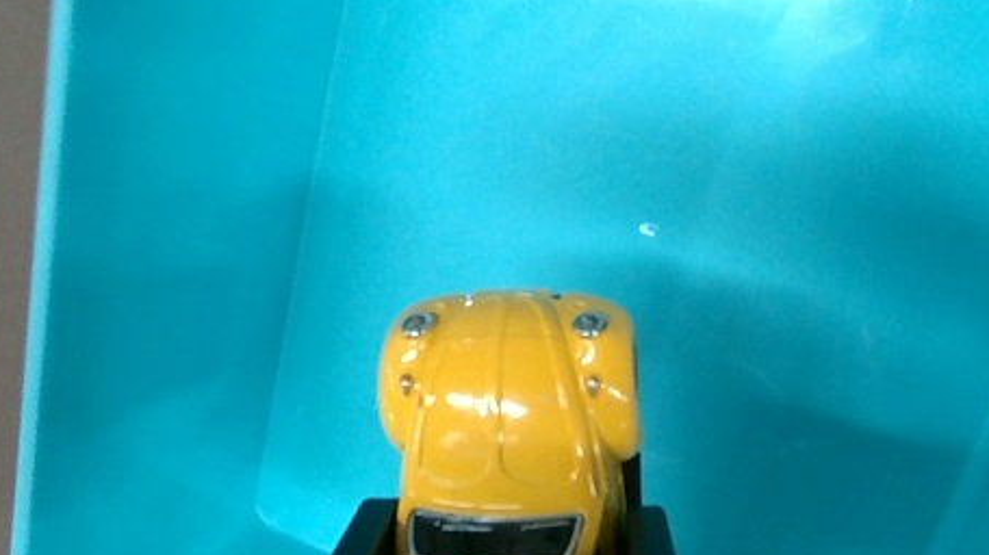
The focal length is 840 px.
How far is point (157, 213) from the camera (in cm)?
21.7
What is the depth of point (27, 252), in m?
0.31
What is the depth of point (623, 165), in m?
0.26
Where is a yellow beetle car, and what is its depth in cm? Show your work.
Location: (506, 384)
Opposite edges: (397, 532), (623, 532)
Apparent size = 623 - 397 = 226 px
Actual size: about 3.8 cm
Distance = focal length * actual size / apparent size = 840 * 3.8 / 226 = 14.1 cm
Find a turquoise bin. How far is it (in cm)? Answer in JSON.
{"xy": [829, 48], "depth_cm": 23.3}
